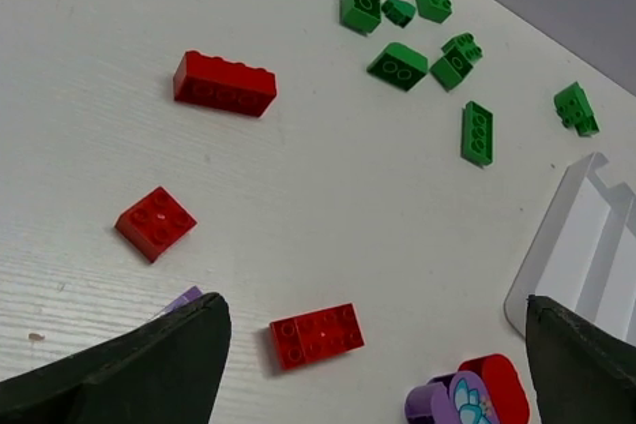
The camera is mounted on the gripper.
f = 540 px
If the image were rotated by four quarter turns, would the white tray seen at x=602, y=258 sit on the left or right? right
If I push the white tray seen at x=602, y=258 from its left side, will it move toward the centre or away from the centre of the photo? away from the centre
